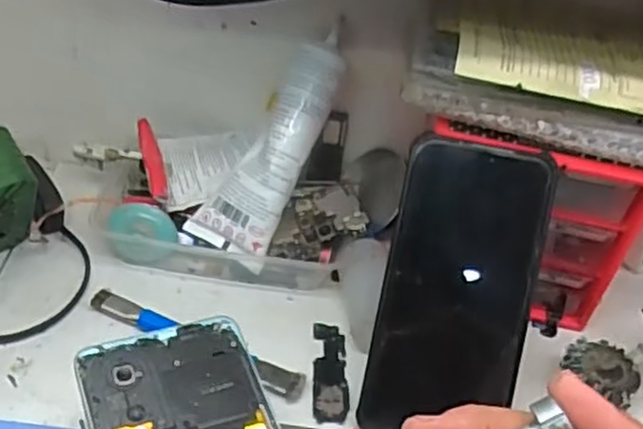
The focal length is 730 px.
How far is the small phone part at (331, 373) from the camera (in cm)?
42.7
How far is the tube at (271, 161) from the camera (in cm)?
46.4
